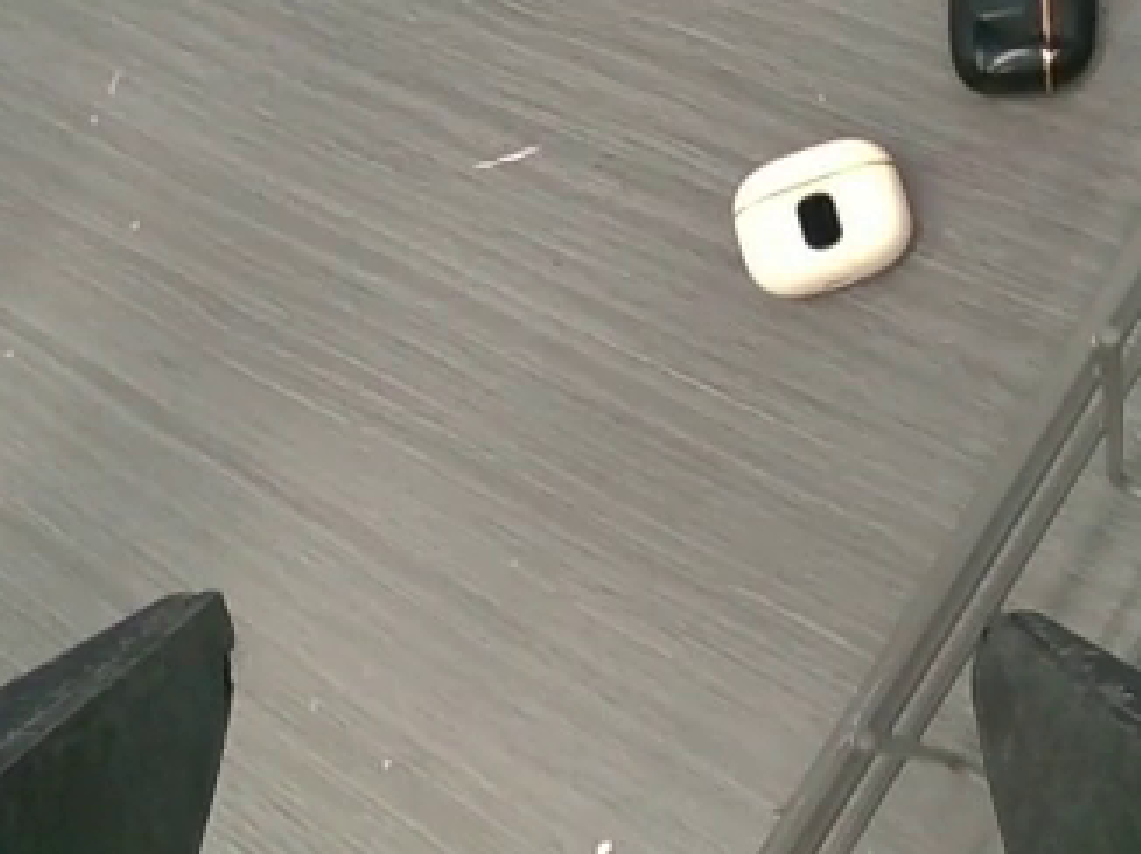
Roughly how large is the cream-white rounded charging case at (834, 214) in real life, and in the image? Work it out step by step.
Real span ~ 5.2 cm
Opposite edges: (739, 247), (901, 192)
Span in the image = sqrt((901 - 739)**2 + (247 - 192)**2) = 171 px
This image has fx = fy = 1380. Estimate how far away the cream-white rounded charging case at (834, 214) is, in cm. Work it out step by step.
Depth = focal length * real span / span in the image = 1380 * 5.2 / 171 = 42.0 cm
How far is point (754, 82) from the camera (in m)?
0.46
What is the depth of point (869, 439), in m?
0.42
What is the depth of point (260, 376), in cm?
50.1
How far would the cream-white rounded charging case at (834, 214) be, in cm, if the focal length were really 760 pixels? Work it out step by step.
Depth = focal length * real span / span in the image = 760 * 5.2 / 171 = 23.1 cm
